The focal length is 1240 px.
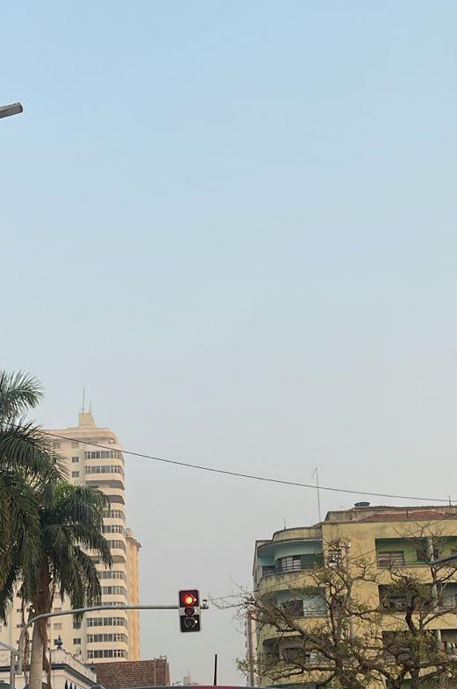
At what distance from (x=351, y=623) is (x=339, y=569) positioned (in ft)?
8.03

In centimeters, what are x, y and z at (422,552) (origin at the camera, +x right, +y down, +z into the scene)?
(638, 686, 4050)

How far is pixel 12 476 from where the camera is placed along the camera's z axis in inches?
1561

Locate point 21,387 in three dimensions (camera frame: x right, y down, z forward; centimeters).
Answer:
(-687, 145, 4110)

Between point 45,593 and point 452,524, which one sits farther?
point 452,524

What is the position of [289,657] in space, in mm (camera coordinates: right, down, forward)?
(1841, 9510, 37262)

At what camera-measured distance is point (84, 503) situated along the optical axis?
50513 millimetres

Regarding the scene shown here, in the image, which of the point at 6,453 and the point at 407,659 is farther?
the point at 6,453

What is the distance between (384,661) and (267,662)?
11543 mm

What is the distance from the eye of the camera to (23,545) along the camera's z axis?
41.4m

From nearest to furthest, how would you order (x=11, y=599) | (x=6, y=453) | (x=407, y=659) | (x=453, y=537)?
(x=407, y=659) → (x=6, y=453) → (x=11, y=599) → (x=453, y=537)

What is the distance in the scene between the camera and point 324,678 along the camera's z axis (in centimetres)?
4368

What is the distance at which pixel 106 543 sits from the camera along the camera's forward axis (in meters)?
52.6

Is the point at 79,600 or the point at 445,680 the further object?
the point at 79,600

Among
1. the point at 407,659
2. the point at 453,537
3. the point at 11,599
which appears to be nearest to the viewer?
the point at 407,659

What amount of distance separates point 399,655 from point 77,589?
67.7ft

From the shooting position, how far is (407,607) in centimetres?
3164

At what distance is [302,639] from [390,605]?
3827 millimetres

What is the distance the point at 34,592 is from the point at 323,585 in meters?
14.7

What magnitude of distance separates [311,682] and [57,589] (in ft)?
43.6

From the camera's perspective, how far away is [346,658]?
30696 millimetres

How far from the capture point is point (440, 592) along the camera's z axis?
35.0 m

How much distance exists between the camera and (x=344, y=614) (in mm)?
32438
